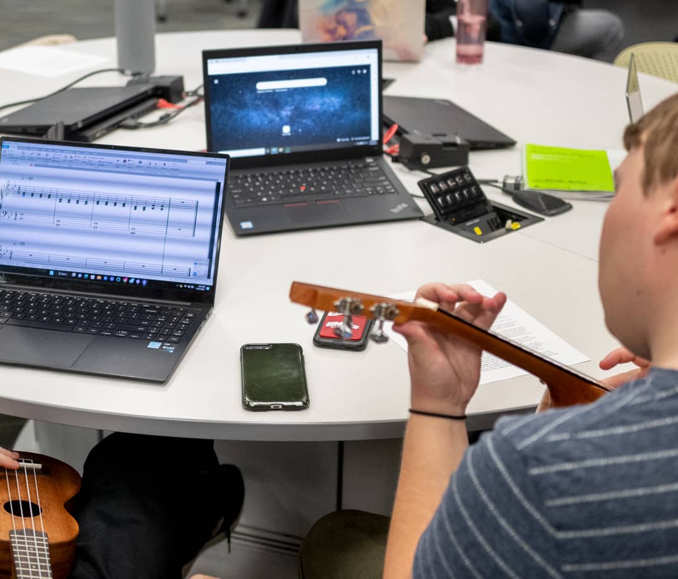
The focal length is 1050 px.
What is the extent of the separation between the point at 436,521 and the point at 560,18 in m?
3.55

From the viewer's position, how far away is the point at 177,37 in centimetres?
333

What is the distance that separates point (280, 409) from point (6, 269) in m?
0.59

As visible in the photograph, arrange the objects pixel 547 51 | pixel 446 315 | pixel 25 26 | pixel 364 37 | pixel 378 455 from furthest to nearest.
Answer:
pixel 25 26 → pixel 547 51 → pixel 364 37 → pixel 378 455 → pixel 446 315

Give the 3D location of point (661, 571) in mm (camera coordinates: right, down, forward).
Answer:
(261, 227, 856)

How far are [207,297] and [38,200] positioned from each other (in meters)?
0.33

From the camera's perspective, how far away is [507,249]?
6.61ft

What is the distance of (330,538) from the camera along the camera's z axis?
1.59 m

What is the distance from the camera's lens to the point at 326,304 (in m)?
1.29

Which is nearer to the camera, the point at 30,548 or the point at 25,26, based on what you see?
the point at 30,548

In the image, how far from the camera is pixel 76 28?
628 cm

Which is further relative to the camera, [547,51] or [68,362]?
[547,51]

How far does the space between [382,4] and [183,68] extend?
0.60 metres

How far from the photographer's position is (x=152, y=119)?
260 centimetres

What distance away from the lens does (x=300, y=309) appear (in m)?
1.79

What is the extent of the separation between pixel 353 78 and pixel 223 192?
26.0 inches

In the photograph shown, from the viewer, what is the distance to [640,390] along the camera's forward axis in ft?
3.00

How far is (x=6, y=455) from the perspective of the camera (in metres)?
1.51

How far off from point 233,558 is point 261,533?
0.28 feet

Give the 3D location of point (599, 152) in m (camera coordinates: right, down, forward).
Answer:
(0.60, -0.31, 2.38)

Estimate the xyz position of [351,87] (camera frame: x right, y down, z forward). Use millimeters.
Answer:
(28, -439, 2273)

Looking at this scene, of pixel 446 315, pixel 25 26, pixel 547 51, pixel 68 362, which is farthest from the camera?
pixel 25 26

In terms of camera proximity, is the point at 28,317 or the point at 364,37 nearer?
the point at 28,317
